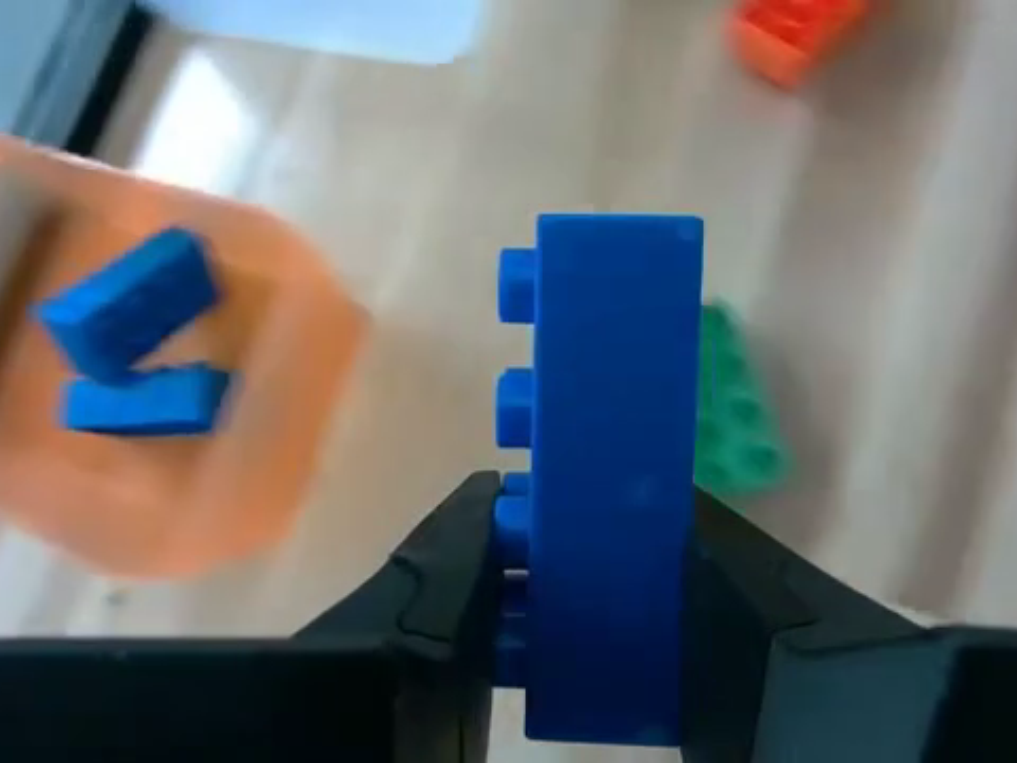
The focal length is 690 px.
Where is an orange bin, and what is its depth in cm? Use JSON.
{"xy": [15, 215], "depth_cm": 30.7}
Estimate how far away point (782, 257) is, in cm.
24.6
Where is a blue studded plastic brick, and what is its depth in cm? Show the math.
Location: (615, 304)
Opposite edges: (533, 476), (692, 481)
Span in pixels = sqrt((692 - 533)^2 + (481 - 476)^2) = 159 px
True span: about 1.9 cm
Depth = focal length * true span / span in pixels = 690 * 1.9 / 159 = 8.2 cm
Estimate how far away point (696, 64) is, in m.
0.270
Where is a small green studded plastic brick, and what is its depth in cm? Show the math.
Location: (742, 467)
Opposite edges: (742, 335), (742, 494)
Span in pixels = 494 - 335 = 159 px
True span: about 5.1 cm
Depth = focal length * true span / span in pixels = 690 * 5.1 / 159 = 22.1 cm
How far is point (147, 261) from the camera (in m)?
0.260
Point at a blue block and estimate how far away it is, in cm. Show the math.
Location: (111, 318)
Opposite edges: (64, 353), (208, 268)
Span in pixels = sqrt((208 - 64)^2 + (353 - 268)^2) = 167 px
True span: about 6.1 cm
Depth = focal length * true span / span in pixels = 690 * 6.1 / 167 = 25.2 cm
